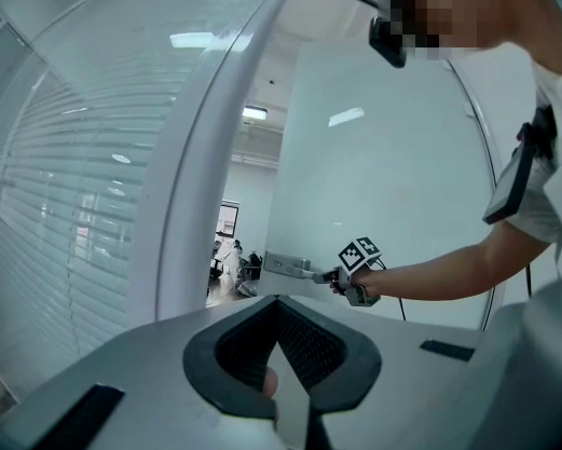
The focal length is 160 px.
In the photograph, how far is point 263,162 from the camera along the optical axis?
3770 mm

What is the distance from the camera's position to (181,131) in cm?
20.8

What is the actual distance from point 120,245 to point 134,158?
6.01 inches

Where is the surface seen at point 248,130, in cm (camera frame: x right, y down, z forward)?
(-74.7, -225.1, 345.0)

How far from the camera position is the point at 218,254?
3.14 m

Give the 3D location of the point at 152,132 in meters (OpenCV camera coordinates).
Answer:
(-0.222, -0.162, 0.211)

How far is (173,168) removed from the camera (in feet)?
0.67

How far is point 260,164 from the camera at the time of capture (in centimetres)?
379.0

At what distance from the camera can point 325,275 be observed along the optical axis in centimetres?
48.2

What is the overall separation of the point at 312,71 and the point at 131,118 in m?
1.15

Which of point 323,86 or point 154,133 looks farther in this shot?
point 323,86

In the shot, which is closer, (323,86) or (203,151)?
(203,151)

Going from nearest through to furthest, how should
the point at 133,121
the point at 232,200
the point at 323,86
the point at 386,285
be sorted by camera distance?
the point at 133,121 → the point at 386,285 → the point at 323,86 → the point at 232,200

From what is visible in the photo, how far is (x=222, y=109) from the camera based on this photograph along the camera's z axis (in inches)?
8.69

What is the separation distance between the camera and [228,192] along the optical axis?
3.85 meters

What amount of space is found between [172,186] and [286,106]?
10.883 ft

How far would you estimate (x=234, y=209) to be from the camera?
396.9 cm

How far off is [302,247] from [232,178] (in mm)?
3593

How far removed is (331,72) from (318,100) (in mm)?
221

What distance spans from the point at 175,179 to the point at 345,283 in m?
0.45

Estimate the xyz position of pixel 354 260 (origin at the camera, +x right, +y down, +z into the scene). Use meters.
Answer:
(0.190, 0.093, 0.401)

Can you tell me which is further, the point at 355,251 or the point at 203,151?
the point at 355,251

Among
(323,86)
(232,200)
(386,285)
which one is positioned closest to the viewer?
(386,285)
